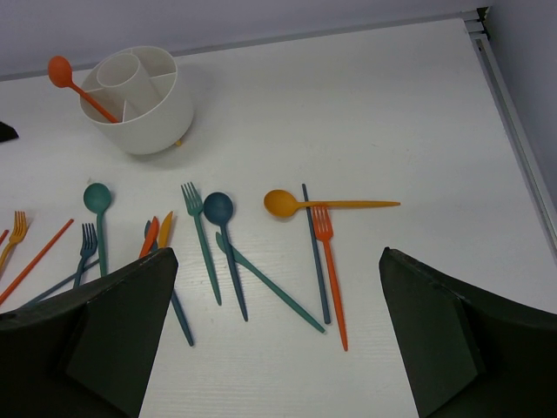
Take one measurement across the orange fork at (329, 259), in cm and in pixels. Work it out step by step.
Actual size ≈ 16.3 cm
Opposite edges: (318, 206), (347, 336)
Size in the image = √((347 − 318)² + (336 − 206)²) = 133 px
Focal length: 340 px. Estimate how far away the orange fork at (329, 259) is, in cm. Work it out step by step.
Depth = focal length × actual size / size in the image = 340 × 16.3 / 133 = 41.7 cm
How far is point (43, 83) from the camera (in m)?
0.662
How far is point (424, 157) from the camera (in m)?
0.464
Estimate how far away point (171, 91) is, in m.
0.462
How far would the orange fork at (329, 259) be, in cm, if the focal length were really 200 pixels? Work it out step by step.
Depth = focal length × actual size / size in the image = 200 × 16.3 / 133 = 24.5 cm
